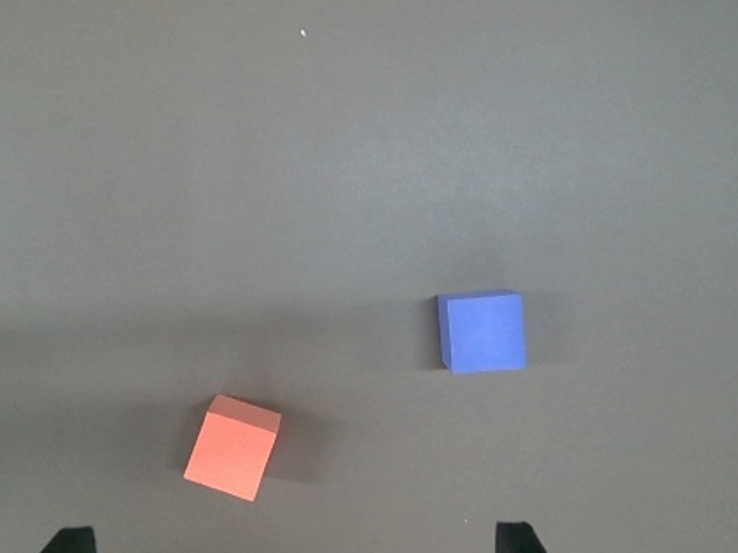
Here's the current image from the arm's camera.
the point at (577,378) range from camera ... 603 millimeters
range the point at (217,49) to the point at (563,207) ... 327 millimeters
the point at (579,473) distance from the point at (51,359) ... 481 millimeters
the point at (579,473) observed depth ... 608 millimeters
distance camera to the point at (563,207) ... 594 millimeters
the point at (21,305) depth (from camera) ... 582 millimeters
